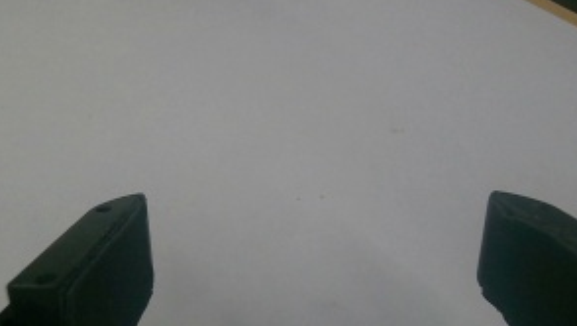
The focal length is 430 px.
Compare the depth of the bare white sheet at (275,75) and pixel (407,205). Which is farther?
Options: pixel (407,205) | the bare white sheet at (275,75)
the bare white sheet at (275,75)

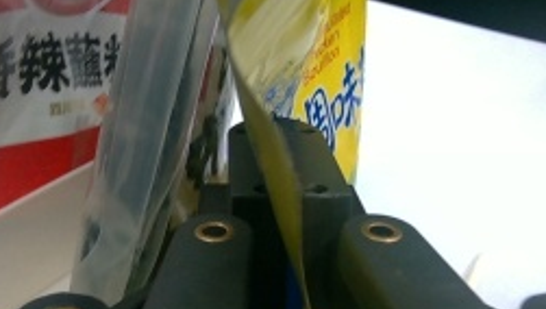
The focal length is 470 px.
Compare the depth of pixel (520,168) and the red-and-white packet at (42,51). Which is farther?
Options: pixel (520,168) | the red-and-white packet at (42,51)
pixel (520,168)

